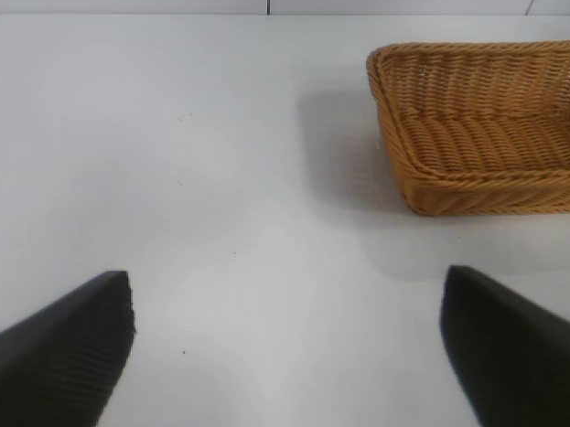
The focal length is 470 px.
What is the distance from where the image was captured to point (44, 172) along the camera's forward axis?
0.473 m

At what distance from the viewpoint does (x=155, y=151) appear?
497 mm

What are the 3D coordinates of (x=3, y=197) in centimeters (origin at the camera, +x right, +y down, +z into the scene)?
(-26.5, -1.5, 45.2)

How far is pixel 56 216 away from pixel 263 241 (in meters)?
0.192

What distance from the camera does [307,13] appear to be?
67.1 centimetres

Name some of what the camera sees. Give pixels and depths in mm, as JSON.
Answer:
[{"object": "basket", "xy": [479, 132], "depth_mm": 522}]

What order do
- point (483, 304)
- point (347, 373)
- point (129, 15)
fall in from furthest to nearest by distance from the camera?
point (129, 15) → point (347, 373) → point (483, 304)

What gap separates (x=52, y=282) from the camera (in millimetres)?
401

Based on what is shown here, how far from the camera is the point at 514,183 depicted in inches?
14.53

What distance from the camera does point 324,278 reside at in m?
0.414

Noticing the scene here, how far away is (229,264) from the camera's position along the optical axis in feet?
1.373

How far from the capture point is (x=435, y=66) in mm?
498

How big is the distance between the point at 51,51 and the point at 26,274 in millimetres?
322

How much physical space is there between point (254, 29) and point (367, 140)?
24.6 cm

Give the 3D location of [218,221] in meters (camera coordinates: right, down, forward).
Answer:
(-0.063, 0.008, 0.445)

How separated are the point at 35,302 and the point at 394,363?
29.1 centimetres

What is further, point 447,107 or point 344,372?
point 447,107

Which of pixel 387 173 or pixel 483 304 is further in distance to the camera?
pixel 387 173
